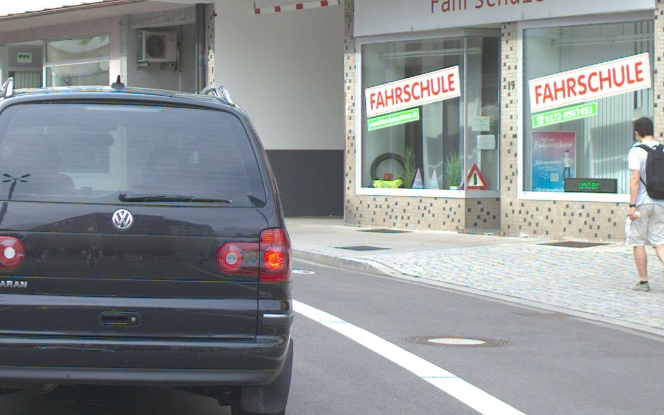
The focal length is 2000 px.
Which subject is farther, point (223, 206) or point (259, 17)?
point (259, 17)

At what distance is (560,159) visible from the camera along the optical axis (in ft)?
90.6

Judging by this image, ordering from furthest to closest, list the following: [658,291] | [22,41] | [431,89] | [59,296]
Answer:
[22,41] → [431,89] → [658,291] → [59,296]

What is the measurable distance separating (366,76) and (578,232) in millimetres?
5751

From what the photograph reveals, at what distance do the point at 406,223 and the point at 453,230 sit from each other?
1.77 meters

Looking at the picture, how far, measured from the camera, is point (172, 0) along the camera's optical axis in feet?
123

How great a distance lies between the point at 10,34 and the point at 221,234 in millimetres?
36358

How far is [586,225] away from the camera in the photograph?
2678cm

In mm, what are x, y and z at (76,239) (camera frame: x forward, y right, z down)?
(8773, -1124, 138)

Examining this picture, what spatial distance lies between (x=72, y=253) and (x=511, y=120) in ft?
70.0

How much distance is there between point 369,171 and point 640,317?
550 inches

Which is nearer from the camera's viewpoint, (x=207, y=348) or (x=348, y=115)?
(x=207, y=348)

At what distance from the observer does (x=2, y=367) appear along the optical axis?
8653 millimetres

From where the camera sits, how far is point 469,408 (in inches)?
445

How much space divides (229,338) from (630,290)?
11.6 metres

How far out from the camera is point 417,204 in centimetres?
3034

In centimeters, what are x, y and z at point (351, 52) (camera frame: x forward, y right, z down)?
(3637, 35, -279)

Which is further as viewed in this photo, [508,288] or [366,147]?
[366,147]

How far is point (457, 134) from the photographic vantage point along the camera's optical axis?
3077cm

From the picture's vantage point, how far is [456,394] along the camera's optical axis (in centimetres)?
1186

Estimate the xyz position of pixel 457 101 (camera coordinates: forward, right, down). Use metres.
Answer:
(30.77, 1.93, -1.61)

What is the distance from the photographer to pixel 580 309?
60.8 ft

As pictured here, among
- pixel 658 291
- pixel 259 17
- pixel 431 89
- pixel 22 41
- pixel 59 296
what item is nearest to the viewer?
pixel 59 296
